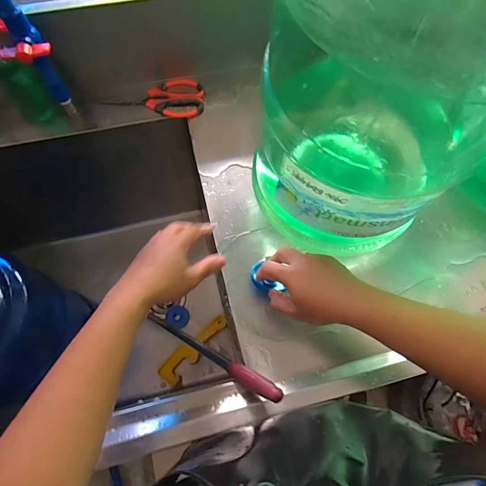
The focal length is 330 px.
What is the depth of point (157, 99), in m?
0.591
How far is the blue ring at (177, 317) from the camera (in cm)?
83.8
